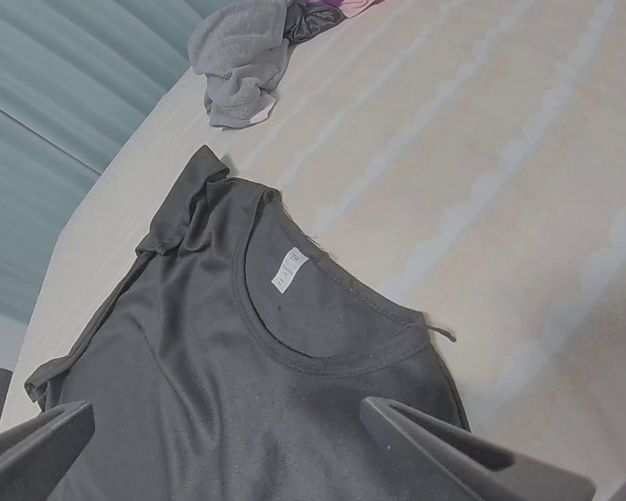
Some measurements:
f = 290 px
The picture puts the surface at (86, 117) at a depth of 1118 mm.
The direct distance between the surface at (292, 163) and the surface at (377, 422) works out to 239 mm.
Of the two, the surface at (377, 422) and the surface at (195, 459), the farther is the surface at (195, 459).
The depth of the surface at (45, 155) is 1099 mm.
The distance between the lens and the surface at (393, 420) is 82 mm.
